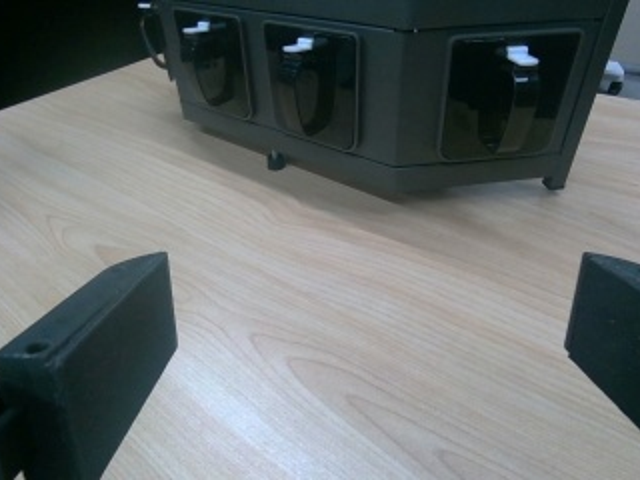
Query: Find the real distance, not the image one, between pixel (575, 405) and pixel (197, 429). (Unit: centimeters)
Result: 18.6
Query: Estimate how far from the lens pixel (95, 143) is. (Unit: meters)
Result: 0.480
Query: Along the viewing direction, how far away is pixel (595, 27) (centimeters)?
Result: 26.3
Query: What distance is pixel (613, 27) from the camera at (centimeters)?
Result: 26.4
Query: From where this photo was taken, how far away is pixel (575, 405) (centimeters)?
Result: 20.8
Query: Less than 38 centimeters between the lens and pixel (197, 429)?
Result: yes
